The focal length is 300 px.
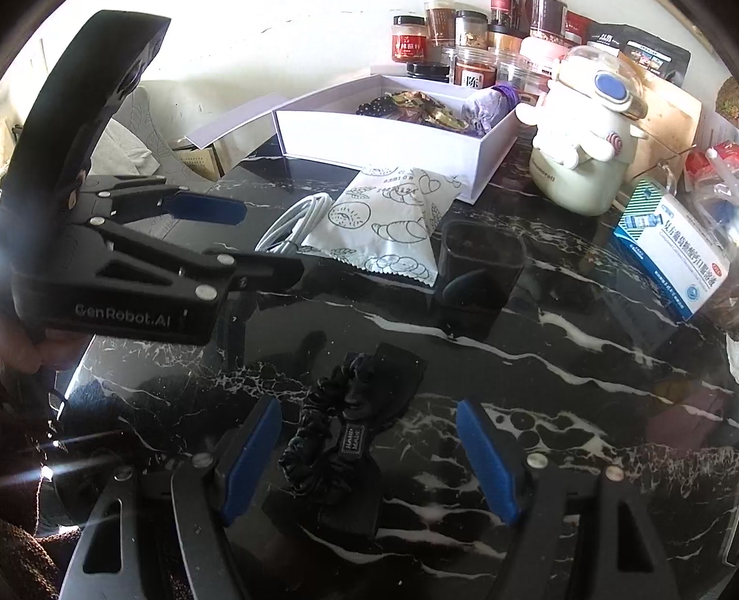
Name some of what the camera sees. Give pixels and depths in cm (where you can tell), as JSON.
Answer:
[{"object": "black scrunchie", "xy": [332, 421], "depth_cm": 12.5}, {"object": "small dark cup", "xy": [481, 272], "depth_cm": 13.7}, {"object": "cable", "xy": [294, 220]}]

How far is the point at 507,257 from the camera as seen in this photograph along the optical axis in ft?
0.45

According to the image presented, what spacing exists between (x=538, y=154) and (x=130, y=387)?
1.269ft

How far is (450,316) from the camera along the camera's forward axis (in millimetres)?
169

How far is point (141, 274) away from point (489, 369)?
16.4cm

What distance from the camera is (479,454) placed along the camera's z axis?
84 millimetres

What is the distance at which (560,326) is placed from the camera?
161 millimetres

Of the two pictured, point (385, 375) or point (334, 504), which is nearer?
point (334, 504)

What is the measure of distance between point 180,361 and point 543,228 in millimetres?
297

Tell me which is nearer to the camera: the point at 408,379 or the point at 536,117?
the point at 408,379

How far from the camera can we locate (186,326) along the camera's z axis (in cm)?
8.4

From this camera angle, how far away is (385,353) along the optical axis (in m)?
0.16

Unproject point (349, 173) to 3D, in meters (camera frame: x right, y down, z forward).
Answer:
(-0.019, -0.126, 0.273)

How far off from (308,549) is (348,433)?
0.06 metres

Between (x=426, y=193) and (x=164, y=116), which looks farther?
(x=164, y=116)

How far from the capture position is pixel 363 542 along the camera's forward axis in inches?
3.90

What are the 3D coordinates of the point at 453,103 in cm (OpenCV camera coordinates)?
(12.4, -29.5, 35.5)

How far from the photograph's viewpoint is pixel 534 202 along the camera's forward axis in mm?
240
